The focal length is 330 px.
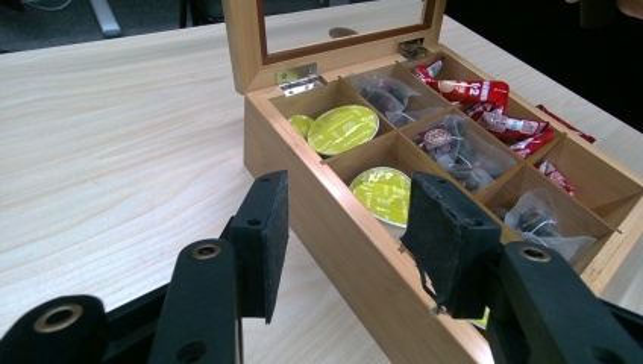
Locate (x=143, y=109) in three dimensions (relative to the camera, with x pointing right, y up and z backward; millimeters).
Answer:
(-167, 68, -308)

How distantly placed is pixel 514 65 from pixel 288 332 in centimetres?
52.4

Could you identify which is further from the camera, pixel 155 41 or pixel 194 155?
pixel 155 41

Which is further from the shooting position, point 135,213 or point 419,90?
point 419,90

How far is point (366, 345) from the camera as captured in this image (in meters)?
0.21

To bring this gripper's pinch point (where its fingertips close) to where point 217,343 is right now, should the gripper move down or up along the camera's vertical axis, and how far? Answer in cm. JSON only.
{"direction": "down", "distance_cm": 1.7}

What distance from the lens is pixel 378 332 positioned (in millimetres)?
205

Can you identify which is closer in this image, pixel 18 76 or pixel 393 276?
pixel 393 276

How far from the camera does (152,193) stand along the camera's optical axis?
0.25 metres

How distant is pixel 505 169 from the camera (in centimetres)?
24.1

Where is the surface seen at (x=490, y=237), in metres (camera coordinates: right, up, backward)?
(0.038, -0.012, -0.074)

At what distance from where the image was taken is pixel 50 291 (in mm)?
197

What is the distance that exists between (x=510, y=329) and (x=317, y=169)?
14.2cm

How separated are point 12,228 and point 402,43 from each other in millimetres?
337

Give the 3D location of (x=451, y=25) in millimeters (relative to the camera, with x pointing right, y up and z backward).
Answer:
(227, 275, -573)

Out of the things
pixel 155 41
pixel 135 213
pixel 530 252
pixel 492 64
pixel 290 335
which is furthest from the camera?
pixel 492 64

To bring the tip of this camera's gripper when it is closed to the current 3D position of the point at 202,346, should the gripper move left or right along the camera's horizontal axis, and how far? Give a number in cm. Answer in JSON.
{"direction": "left", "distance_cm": 2.7}

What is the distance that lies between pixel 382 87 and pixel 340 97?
44 mm

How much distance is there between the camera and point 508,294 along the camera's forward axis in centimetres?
6.6

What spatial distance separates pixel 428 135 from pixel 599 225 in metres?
0.12

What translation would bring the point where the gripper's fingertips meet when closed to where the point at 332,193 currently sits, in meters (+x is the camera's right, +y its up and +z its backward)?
(-0.003, 0.001, -0.075)

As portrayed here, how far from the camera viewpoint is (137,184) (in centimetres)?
25.6

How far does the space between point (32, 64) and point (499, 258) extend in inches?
16.84

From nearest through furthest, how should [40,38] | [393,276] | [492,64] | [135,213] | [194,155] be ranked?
[393,276] < [135,213] < [194,155] < [492,64] < [40,38]

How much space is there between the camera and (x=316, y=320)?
0.21 meters

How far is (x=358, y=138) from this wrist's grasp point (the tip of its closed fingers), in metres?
0.12

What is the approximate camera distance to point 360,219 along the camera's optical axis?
0.18 metres
